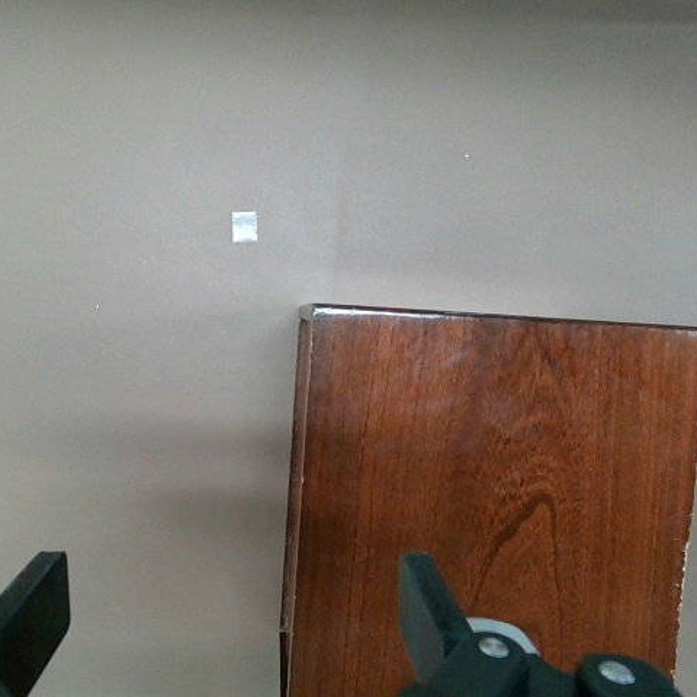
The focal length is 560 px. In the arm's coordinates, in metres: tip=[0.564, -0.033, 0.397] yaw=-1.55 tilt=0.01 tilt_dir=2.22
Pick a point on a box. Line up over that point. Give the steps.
Box: at (495, 494)
Where the gripper would land: (264, 377)
Error right in the image ~ 0.154 m
Error up in the image ~ -0.050 m
Image right, in the arm's axes = (cos(yaw), sin(yaw)) = (cos(-1.55), sin(-1.55)) = (0.021, -1.000)
Image up, in the arm's axes = (-sin(yaw), cos(yaw)) = (1.000, 0.021)
Move = error right * image right + error up * image up = 0.154 * (0.021, -1.000) + (-0.050) * (1.000, 0.021) = (-0.047, -0.155) m
New position = tip + move = (0.564, -0.033) + (-0.047, -0.155) = (0.517, -0.188) m
Distance to move = sqrt((-0.047)**2 + (-0.155)**2) = 0.162 m
Already lined up (within 0.02 m)? 0.162 >= 0.02, so no
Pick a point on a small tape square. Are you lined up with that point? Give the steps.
Small tape square: at (243, 227)
Where the gripper would land: (264, 377)
Error right in the image ~ -0.018 m
Error up in the image ~ 0.150 m
Image right, in the arm's axes = (cos(yaw), sin(yaw)) = (cos(-1.55), sin(-1.55)) = (0.021, -1.000)
Image up, in the arm's axes = (-sin(yaw), cos(yaw)) = (1.000, 0.021)
Move = error right * image right + error up * image up = -0.018 * (0.021, -1.000) + 0.150 * (1.000, 0.021) = (0.150, 0.021) m
New position = tip + move = (0.564, -0.033) + (0.150, 0.021) = (0.714, -0.012) m
Distance to move = sqrt(0.150**2 + 0.021**2) = 0.151 m
Lined up (within 0.02 m)? 0.151 >= 0.02, so no
